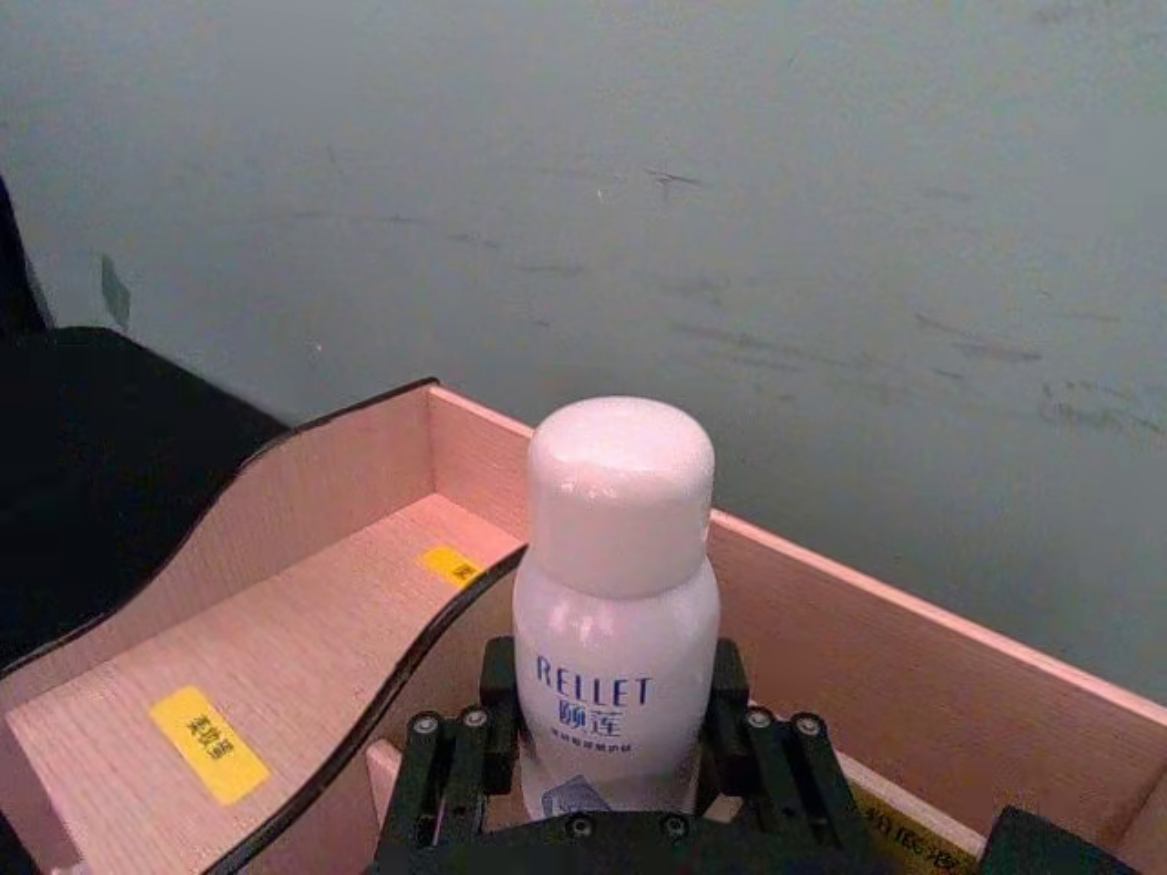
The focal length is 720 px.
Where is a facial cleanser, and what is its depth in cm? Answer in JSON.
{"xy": [617, 545], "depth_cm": 11.3}
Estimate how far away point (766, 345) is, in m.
0.290
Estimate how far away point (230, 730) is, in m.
0.219
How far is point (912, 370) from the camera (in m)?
0.258
